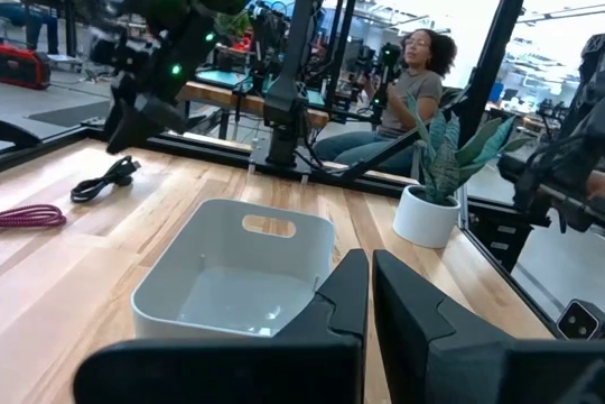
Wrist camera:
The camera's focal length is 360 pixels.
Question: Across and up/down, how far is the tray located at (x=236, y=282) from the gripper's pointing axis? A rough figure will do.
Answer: Left 13 centimeters, then down 16 centimeters.

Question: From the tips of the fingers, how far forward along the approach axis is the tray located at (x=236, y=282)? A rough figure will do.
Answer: About 24 centimeters.

